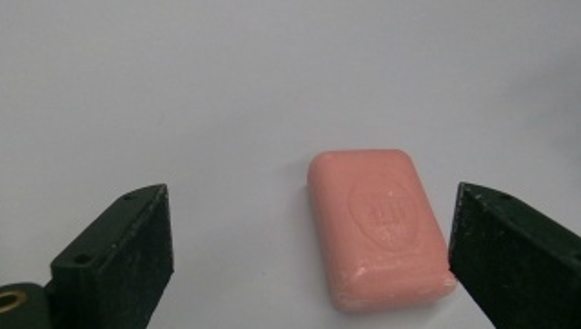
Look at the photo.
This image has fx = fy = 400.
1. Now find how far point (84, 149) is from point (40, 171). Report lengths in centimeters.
My estimate is 2.5 centimeters.
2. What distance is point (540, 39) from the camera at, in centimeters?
Depth: 34.3 centimeters.
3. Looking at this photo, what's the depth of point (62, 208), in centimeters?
That's 19.1 centimeters.
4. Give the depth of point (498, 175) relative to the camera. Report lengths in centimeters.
Maybe 24.3 centimeters.
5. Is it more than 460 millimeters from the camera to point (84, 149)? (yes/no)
no
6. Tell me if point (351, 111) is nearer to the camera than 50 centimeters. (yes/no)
yes
